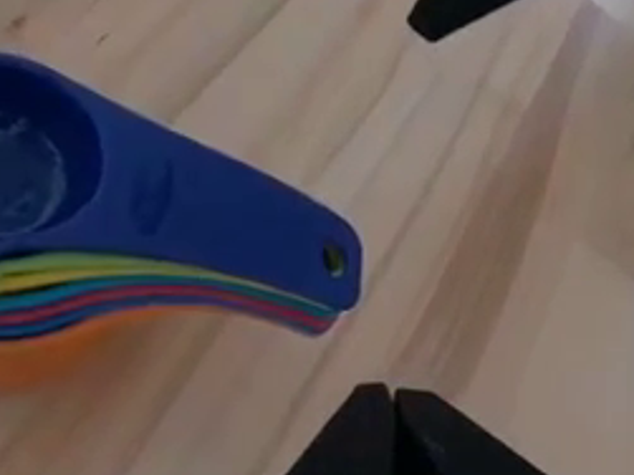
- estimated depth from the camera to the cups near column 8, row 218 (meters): 0.203
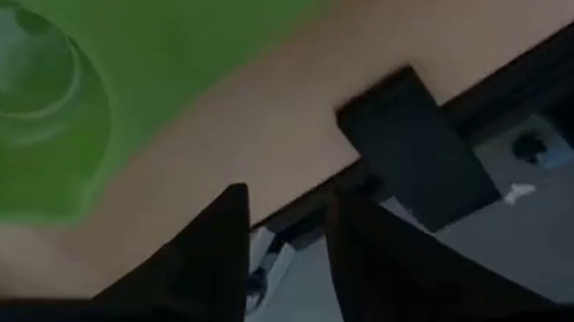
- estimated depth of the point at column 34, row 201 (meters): 0.123
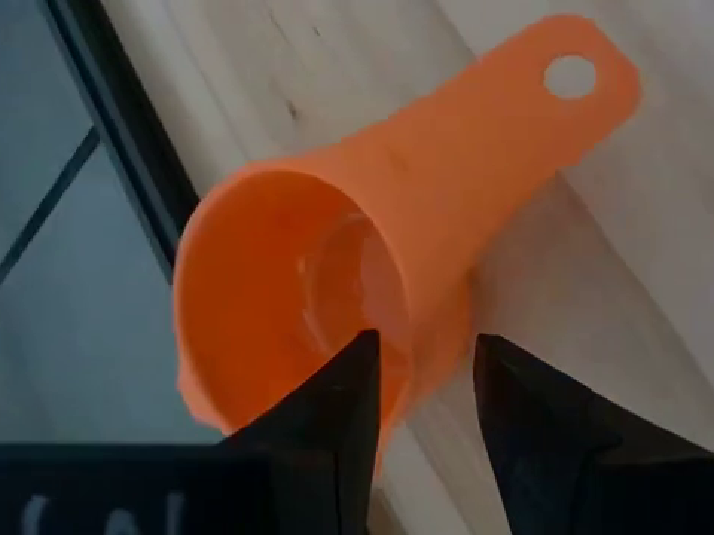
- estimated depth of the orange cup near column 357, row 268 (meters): 0.165
